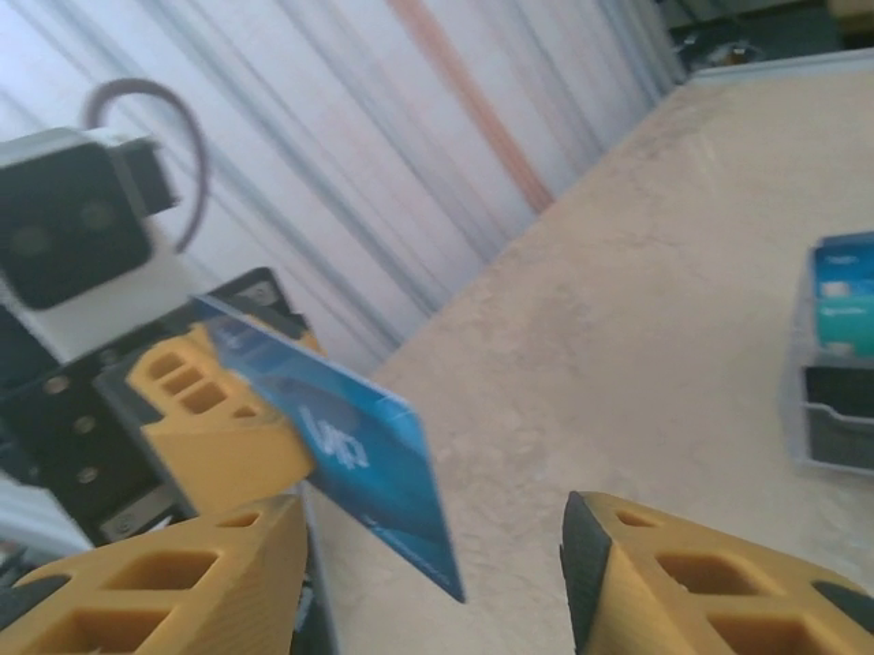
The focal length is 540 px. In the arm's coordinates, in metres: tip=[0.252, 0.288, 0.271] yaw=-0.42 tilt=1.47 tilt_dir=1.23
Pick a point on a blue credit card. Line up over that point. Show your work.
Blue credit card: at (362, 433)
Going straight down, the gripper lands at: (437, 518)
Gap right in the picture ~ -0.008 m
Gap up in the picture ~ 0.014 m
Picture right, in the arm's axes = (cos(yaw), sin(yaw)) = (cos(-0.42), sin(-0.42)) = (0.913, -0.408)
Picture up, in the arm's axes = (-sin(yaw), cos(yaw)) = (0.408, 0.913)
Move = gap right * picture right + gap up * picture up = -0.008 * (0.913, -0.408) + 0.014 * (0.408, 0.913) = (-0.002, 0.016) m
New position = tip + move = (0.252, 0.288) + (-0.002, 0.016) = (0.250, 0.304) m
Length of the move = sqrt((-0.002)**2 + 0.016**2) = 0.016 m
Lined up before the move (within 0.02 m)? 0.016 < 0.02, so yes
